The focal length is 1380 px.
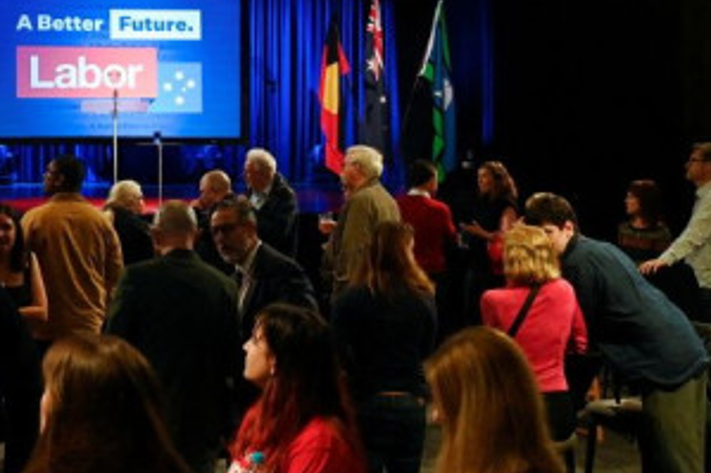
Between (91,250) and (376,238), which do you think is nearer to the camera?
(376,238)

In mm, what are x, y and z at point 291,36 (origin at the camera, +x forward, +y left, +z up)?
(18304, 848, 2652)

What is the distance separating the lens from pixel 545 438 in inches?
104

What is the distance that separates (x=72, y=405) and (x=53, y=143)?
13762 millimetres

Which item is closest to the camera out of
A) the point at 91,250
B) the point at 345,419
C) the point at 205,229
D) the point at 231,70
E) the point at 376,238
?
the point at 345,419

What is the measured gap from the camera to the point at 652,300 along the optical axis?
5046mm

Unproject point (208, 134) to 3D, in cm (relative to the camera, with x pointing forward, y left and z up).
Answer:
(1585, 169, 117)

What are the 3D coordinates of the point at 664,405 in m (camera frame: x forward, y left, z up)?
(5.06, -1.07, -0.58)

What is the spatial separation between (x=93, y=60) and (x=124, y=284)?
1133 centimetres

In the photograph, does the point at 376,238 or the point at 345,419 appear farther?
the point at 376,238

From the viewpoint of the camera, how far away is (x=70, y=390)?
2.22 meters

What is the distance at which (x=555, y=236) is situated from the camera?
4.93 m

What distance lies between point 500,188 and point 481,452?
6529 mm

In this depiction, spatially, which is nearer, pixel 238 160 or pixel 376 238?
pixel 376 238

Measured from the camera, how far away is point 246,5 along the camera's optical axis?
15951 mm

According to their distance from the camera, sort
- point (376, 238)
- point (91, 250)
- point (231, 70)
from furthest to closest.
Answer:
point (231, 70) → point (91, 250) → point (376, 238)

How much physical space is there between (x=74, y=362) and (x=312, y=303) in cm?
283

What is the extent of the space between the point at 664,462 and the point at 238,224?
1807 millimetres

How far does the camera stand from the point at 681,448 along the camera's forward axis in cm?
506

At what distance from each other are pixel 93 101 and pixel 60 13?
42.2 inches

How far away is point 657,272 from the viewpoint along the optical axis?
290 inches

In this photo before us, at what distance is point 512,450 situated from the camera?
2581mm

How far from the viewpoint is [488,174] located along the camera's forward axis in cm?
898
